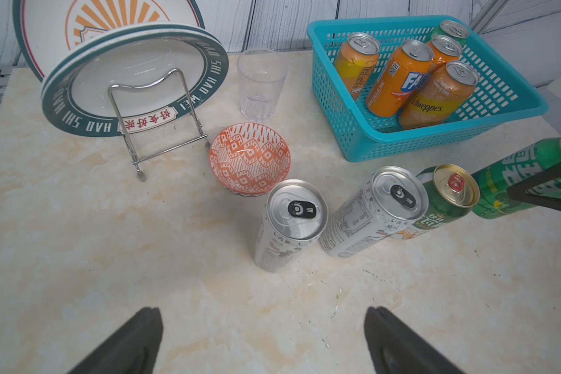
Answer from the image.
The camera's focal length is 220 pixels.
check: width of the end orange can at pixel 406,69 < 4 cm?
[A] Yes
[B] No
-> B
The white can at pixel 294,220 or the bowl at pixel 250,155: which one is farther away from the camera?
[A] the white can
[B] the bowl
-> B
